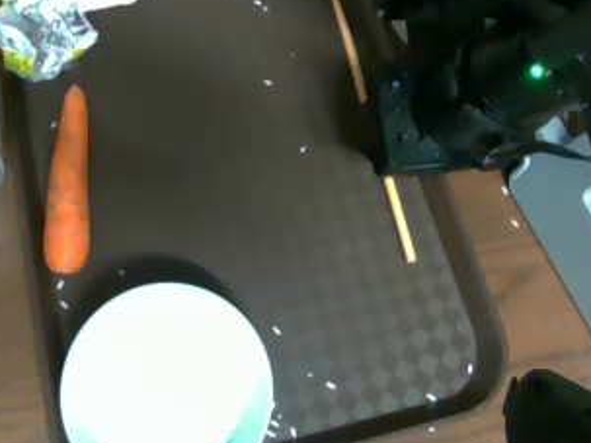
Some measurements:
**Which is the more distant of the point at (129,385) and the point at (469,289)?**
The point at (469,289)

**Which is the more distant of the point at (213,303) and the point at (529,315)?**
The point at (529,315)

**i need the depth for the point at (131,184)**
43.5 centimetres

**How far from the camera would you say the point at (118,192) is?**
43.1 centimetres

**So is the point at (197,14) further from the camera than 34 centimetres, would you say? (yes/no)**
Yes

